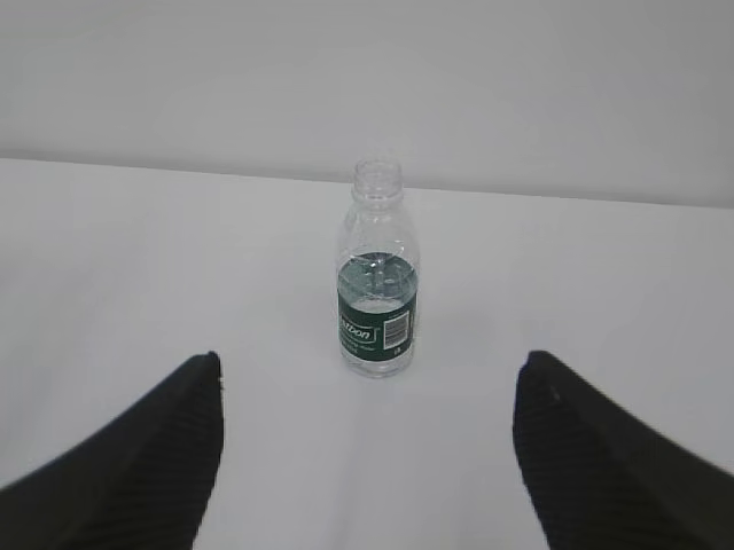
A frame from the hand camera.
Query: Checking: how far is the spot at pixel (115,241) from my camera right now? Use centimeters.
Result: 56.5 cm
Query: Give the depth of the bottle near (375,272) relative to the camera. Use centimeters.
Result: 36.8 cm
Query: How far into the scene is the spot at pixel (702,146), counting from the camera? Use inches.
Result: 22.8 in
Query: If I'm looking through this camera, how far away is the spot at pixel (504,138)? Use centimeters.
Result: 60.4 cm
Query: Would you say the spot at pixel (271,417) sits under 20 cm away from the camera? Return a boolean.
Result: False
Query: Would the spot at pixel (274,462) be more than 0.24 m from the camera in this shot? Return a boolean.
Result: True
